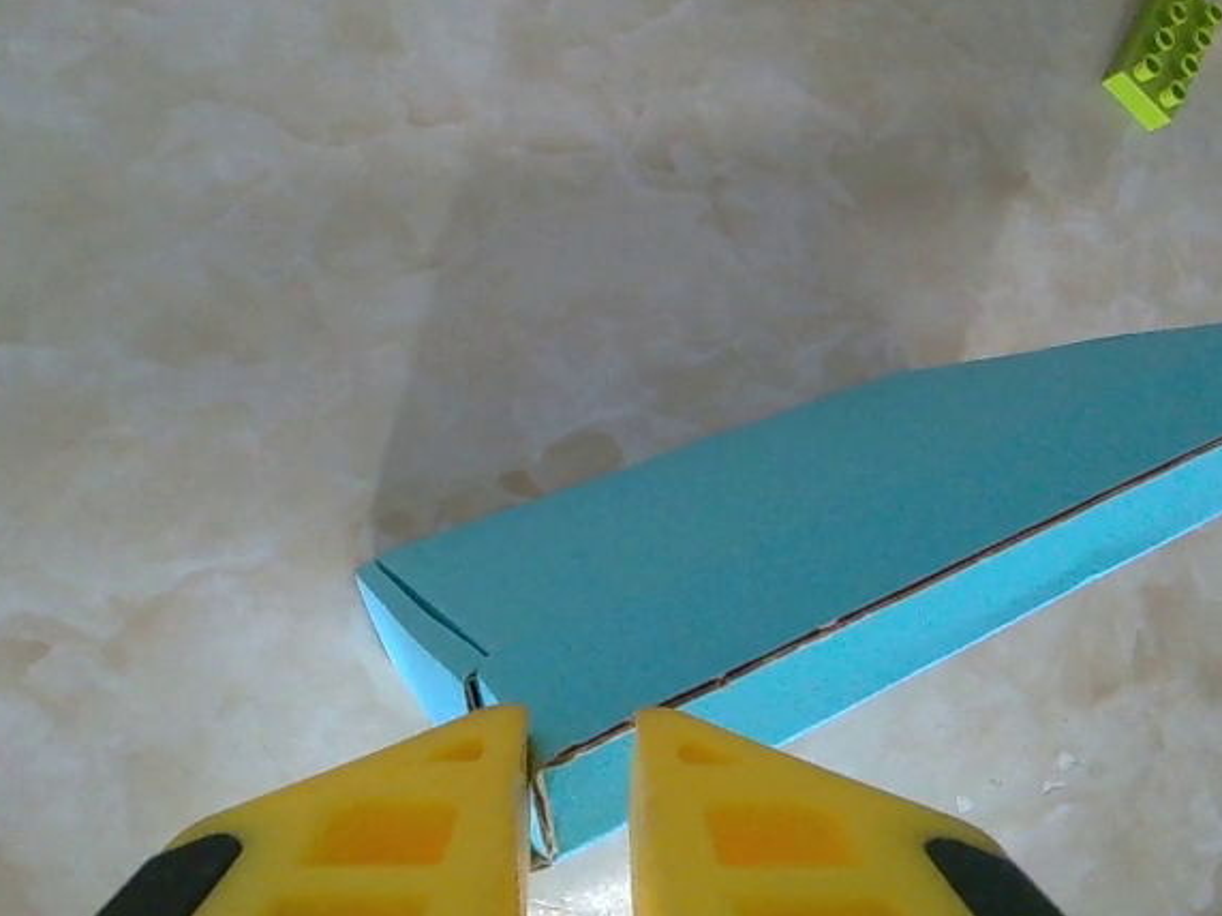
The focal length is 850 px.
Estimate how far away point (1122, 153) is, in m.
0.345
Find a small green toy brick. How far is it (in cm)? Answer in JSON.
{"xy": [1152, 71], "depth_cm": 33.9}
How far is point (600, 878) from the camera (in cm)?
24.3
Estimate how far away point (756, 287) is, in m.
0.282
